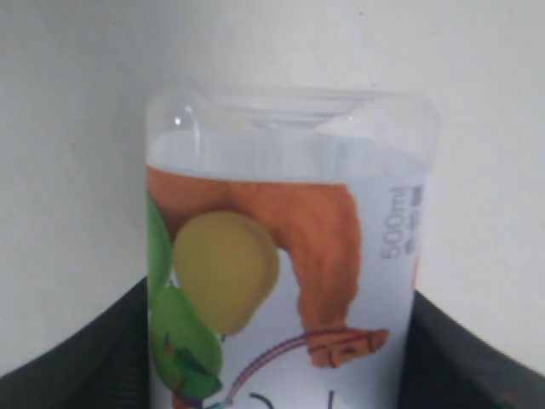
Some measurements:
The smooth printed label near <281, 333> — depth? Reply in plain English. -> It's about 7.9 centimetres away.
Tell me the distance from the camera to the point at <462, 149>. Reply in plain English. -> Its depth is about 22.6 centimetres.
If you measured straight from the point at <412, 63> to the smooth printed label near <281, 333> with a ruler, what would you get? Reply in plain English. -> Straight line: 17.3 centimetres.
How far off is the point at <351, 353> from whoever took this picture? Reply in plain English. -> Looks like 8.4 centimetres.
Which one is more in the foreground, the point at <333, 220> or the point at <412, 63>? Reply in plain English. -> That's the point at <333, 220>.
Give me the range from the camera to the point at <451, 388>. Reply in plain English. -> Roughly 7.4 centimetres.
What's the camera depth reading for the point at <324, 194>? Reply in plain English. -> Roughly 7.4 centimetres from the viewpoint.
I'd like to know the distance between the point at <462, 149> and the point at <324, 194>. Reply in plain English. -> Roughly 18.0 centimetres in a straight line.
